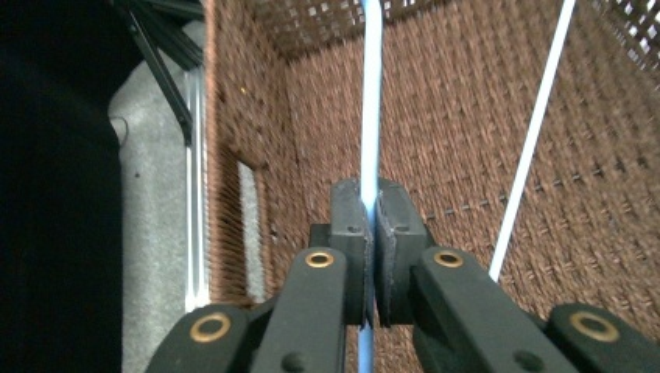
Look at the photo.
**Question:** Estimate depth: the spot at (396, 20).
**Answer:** Somewhere near 11.6 inches.

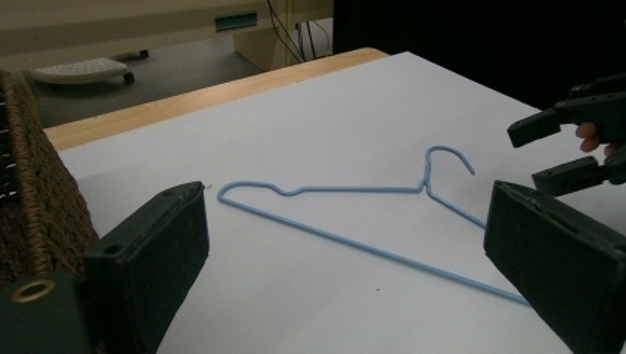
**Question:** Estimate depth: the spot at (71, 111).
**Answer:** Somewhere near 55.5 inches.

